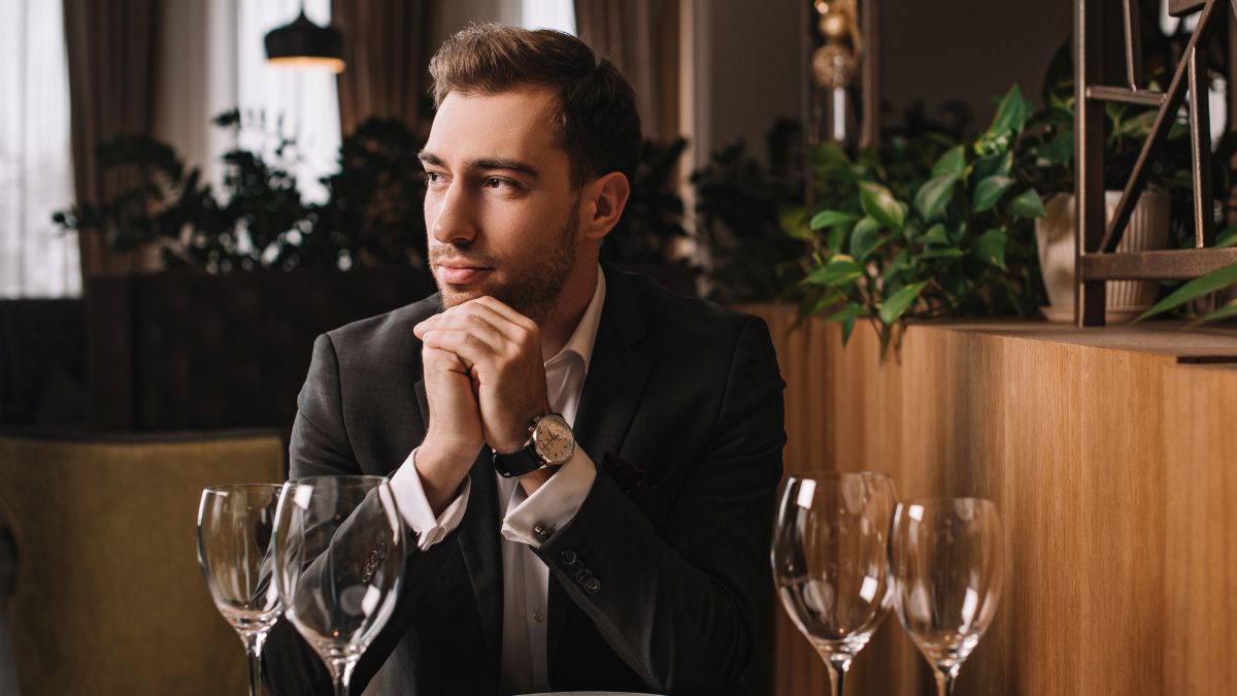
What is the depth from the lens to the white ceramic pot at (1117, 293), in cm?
163.2
